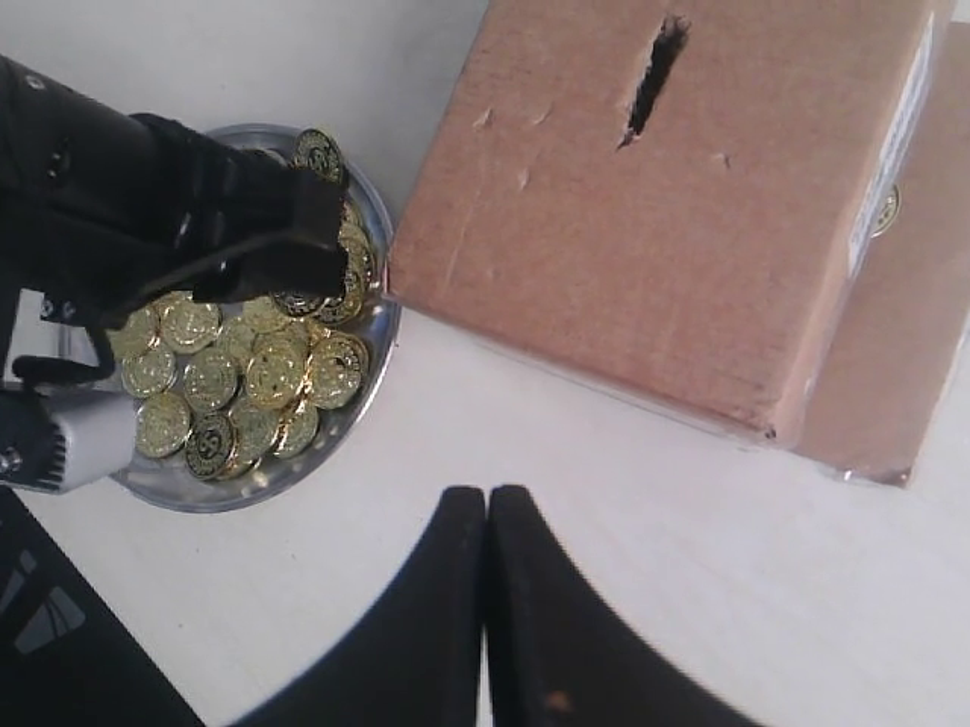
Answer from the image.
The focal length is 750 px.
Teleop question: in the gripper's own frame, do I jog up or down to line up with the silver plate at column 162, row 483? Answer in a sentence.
Go down.
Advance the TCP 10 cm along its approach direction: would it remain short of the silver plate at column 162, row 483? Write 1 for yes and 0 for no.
1
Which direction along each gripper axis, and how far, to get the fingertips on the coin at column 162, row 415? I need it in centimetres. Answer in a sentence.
Move the gripper 16.8 cm to the left, 10.7 cm down and 26.0 cm forward.
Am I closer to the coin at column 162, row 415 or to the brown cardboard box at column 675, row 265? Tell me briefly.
Nearer: the brown cardboard box
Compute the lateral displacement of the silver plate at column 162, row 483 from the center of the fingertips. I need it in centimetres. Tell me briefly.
Maybe 16.5 cm to the left.
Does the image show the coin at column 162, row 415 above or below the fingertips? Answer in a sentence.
In the image, the coin at column 162, row 415 is above the fingertips.
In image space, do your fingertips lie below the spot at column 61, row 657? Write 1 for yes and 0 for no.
0.
